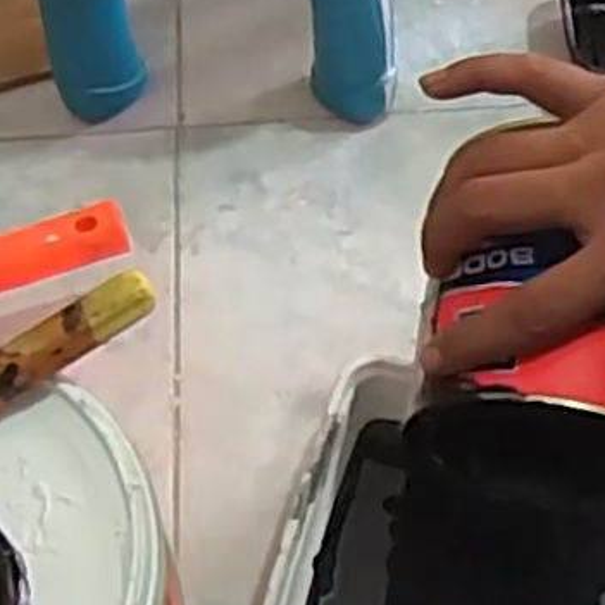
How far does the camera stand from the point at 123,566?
393 mm

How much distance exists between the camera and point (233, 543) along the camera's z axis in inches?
23.61

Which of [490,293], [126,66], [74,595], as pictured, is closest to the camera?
[74,595]

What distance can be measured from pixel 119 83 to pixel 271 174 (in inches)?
4.48

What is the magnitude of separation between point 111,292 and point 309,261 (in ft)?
0.902

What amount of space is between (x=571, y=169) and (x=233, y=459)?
0.922 feet

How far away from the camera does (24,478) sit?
1.366 feet

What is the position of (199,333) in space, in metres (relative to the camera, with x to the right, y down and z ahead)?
(-0.059, 0.018, 0.654)

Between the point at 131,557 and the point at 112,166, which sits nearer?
the point at 131,557

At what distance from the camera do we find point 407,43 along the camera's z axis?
76.8 cm

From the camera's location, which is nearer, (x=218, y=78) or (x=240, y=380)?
(x=240, y=380)

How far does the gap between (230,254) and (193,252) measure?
0.86 inches

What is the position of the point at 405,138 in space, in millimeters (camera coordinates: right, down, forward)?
(66, -104, 722)

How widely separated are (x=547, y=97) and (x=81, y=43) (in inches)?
14.08

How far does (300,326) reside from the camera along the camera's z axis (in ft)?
2.162

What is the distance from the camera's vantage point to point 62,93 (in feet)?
2.340

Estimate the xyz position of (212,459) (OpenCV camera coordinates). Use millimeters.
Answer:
(-48, 84, 617)

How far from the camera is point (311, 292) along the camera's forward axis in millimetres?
672

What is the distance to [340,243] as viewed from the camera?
68.6 cm

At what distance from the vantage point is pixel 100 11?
0.685 meters

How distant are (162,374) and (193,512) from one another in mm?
83

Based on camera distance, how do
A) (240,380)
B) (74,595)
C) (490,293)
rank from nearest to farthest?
(74,595)
(490,293)
(240,380)

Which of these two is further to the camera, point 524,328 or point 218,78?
point 218,78
